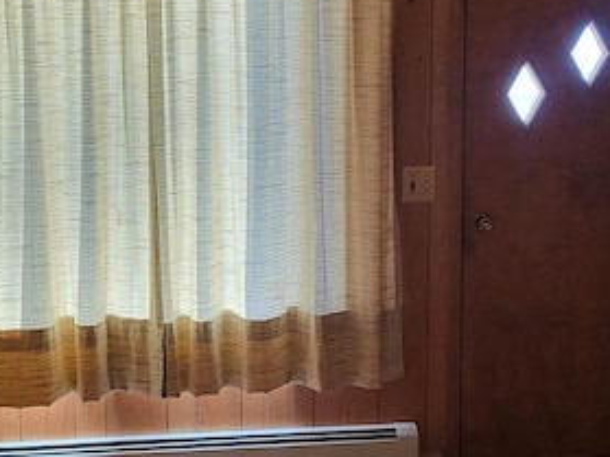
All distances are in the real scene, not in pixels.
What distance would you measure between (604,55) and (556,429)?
4.49ft

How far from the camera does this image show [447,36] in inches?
158

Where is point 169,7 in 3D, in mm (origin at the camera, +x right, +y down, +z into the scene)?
(-431, -706, 3808)

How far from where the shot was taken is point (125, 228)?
3899mm

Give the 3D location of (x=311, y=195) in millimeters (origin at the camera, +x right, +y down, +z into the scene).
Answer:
(24, -110, 3958)

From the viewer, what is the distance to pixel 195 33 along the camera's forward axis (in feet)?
12.6

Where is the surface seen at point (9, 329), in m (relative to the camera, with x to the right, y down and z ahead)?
(-0.94, 0.32, 3.89)

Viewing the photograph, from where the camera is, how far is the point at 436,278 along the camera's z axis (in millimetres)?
4143

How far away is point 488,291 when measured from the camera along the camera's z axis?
13.7 feet

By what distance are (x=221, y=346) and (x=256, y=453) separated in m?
0.40

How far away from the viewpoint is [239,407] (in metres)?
4.15

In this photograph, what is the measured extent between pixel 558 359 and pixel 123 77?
1.83 meters

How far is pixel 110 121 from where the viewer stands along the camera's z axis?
12.6 ft

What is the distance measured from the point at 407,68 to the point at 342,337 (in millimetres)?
952

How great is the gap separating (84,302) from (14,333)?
0.24m

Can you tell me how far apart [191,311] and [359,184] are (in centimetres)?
70

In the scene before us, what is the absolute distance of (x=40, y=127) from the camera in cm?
381

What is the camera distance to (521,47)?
4044 millimetres
